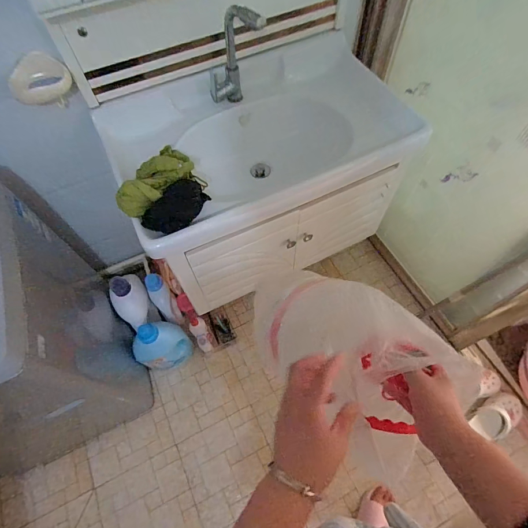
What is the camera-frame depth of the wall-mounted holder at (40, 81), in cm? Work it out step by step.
Opposite edges: (8, 79), (72, 79)
True size across the view: about 14.6 cm
Size in pixels = 72 - 8 = 64 px
Focal length: about 340 px
Depth = focal length * true size / size in pixels = 340 * 14.6 / 64 = 77.6 cm
